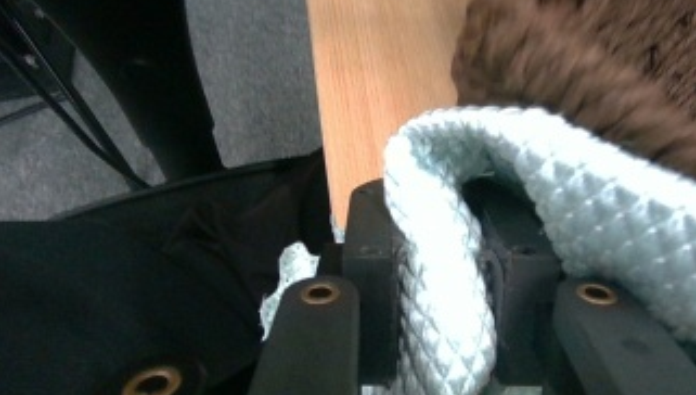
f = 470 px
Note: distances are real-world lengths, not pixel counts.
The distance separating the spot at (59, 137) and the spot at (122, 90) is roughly 79.3 centimeters.
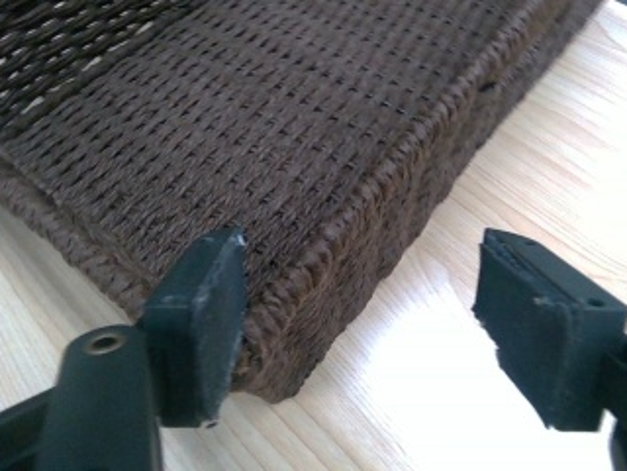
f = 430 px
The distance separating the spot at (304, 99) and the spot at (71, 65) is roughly 17.4 centimeters.
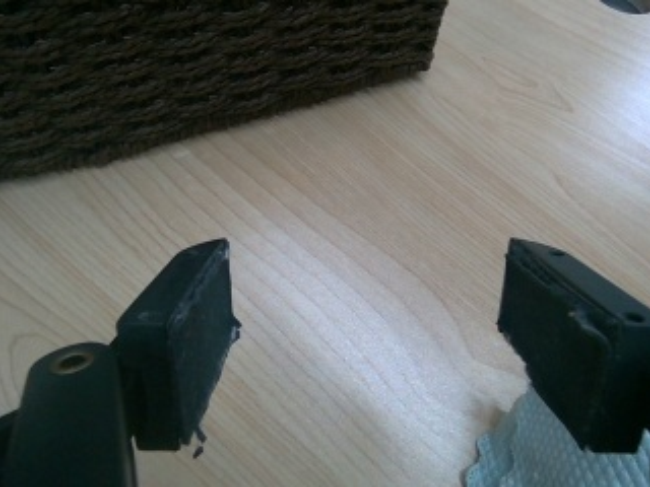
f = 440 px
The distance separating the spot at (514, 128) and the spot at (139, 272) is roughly 20.9 centimeters.
